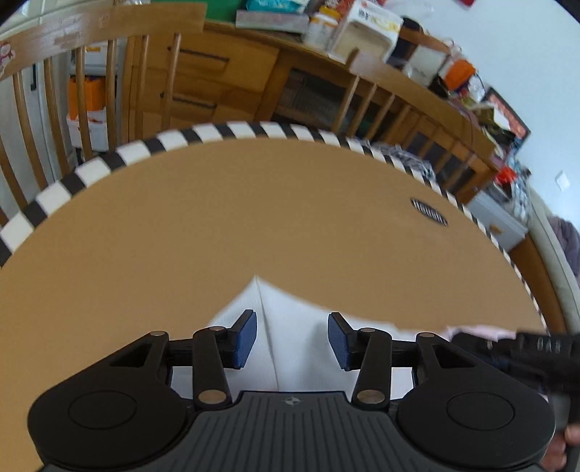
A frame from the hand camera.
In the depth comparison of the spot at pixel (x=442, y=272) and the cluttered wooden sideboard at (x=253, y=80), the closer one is the spot at pixel (x=442, y=272).
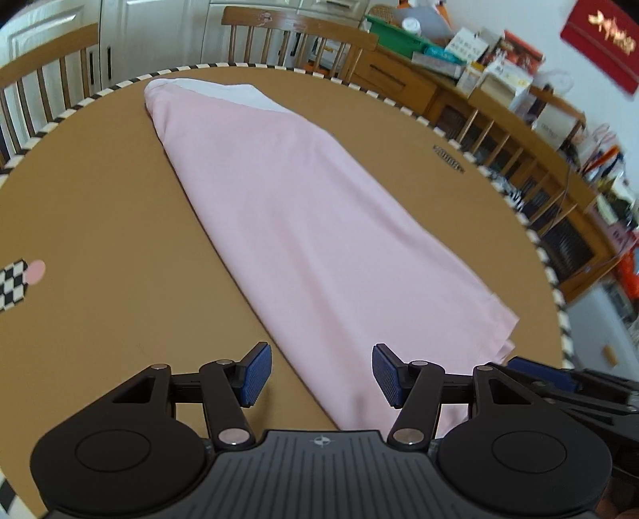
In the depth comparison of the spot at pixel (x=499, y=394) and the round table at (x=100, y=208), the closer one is the spot at pixel (x=499, y=394).
